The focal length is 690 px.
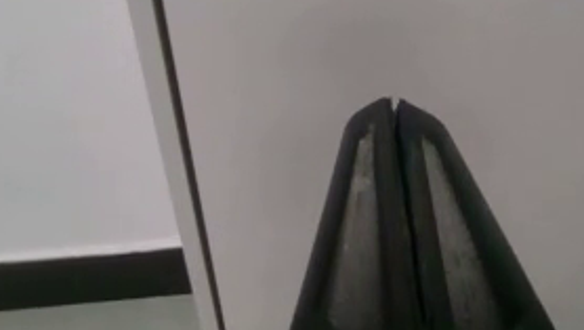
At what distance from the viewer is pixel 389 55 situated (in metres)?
0.229

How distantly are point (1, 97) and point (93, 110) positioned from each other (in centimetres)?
7.0

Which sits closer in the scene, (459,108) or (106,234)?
(459,108)

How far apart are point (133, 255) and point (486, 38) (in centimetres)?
51.1

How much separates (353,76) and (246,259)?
0.330 feet

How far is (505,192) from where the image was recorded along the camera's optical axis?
0.290 m

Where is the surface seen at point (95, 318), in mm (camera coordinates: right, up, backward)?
(-194, -152, -700)

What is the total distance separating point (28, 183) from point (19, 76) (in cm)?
11.3

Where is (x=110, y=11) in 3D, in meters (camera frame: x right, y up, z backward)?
(-0.133, 0.113, -0.516)

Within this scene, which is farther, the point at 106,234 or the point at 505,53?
the point at 106,234

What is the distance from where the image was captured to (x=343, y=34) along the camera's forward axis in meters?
0.221

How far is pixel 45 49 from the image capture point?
53.3 centimetres

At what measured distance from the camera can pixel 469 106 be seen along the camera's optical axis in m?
0.251

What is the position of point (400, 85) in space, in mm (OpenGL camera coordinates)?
(38, 28, -237)

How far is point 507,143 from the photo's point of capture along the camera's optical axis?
269mm

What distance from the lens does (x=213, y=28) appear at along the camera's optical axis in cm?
21.5

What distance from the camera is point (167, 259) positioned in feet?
2.235

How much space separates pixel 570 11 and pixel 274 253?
15.0cm

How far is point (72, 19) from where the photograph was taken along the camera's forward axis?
0.519 meters

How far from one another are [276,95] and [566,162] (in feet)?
0.438
